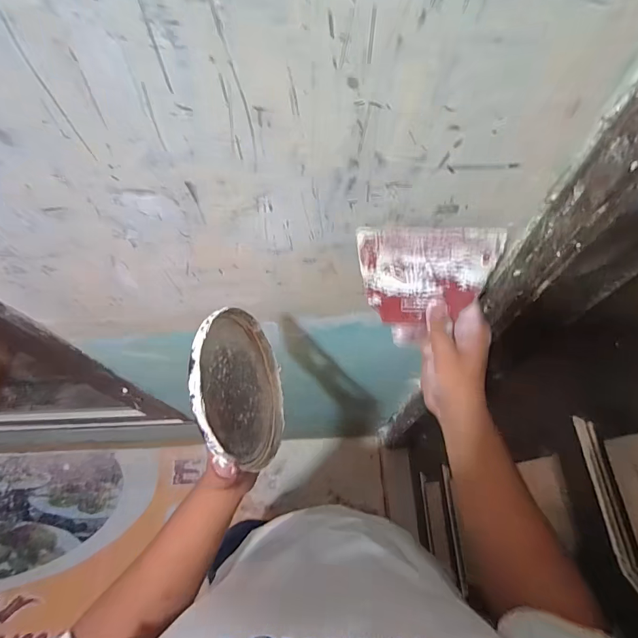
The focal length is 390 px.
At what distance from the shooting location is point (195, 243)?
1.218 feet

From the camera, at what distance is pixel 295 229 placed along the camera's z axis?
35.7cm

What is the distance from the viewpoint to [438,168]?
29.5 cm

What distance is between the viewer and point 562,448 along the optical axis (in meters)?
0.476

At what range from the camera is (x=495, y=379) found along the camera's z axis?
598mm

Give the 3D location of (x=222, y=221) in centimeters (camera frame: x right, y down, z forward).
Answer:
(-8.6, -8.6, 34.4)

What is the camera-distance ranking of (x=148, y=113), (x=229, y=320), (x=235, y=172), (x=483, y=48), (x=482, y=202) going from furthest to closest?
(x=229, y=320) > (x=482, y=202) > (x=235, y=172) > (x=148, y=113) > (x=483, y=48)

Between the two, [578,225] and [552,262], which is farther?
[552,262]

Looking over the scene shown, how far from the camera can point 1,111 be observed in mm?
246

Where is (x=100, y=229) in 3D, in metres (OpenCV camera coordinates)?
(-0.196, -0.080, 0.348)

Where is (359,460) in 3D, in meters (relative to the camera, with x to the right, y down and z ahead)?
(0.146, 0.515, 1.407)

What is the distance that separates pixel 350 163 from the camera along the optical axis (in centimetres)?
28.9

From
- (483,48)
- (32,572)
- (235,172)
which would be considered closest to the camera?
(483,48)

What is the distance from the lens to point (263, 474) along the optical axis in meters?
1.356

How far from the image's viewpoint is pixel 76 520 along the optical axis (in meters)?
1.344

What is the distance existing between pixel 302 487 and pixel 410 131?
1.345m

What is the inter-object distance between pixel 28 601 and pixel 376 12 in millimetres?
1746

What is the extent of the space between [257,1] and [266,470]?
1370 mm

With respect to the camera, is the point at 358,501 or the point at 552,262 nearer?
the point at 552,262

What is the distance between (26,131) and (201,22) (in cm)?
14.8

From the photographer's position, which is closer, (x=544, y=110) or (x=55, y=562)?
(x=544, y=110)

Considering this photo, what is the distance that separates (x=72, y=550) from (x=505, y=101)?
5.551 ft

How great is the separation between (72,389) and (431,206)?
5.256 ft
